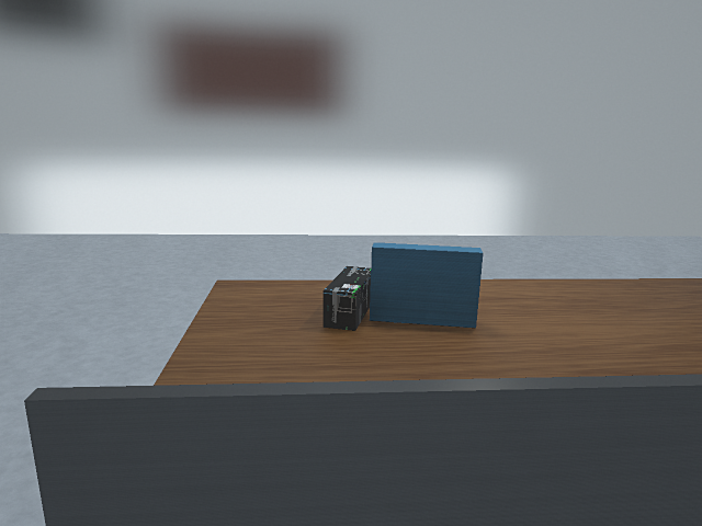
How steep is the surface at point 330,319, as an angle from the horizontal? 90 degrees
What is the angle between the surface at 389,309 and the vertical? 0 degrees
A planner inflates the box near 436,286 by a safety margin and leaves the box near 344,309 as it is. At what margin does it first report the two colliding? 0.010 m
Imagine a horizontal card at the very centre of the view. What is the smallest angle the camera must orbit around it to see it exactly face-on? 75 degrees
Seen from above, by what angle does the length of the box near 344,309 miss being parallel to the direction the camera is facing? 13 degrees
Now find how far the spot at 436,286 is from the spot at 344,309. 0.170 m
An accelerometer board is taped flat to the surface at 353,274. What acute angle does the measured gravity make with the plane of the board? 90 degrees
